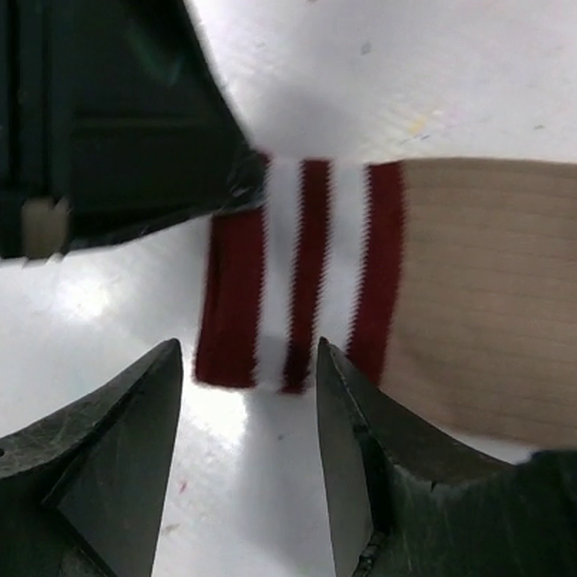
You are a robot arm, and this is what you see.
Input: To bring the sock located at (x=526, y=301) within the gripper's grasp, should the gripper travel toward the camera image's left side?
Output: no
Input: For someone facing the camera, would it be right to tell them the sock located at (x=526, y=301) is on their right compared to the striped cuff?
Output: no
